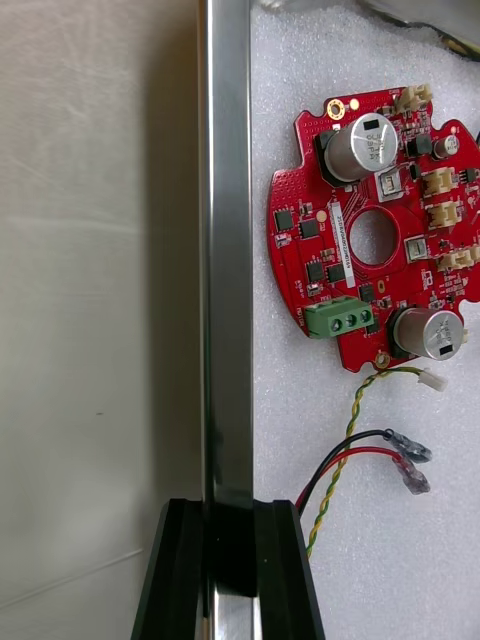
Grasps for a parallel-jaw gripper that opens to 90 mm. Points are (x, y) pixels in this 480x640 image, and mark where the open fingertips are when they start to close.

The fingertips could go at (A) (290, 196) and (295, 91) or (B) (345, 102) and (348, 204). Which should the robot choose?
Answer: B

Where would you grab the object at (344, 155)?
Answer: [[329, 96], [374, 207]]

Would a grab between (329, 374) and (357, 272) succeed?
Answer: Yes

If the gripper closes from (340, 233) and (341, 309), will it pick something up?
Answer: No

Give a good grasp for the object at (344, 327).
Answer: [[338, 286], [342, 350]]

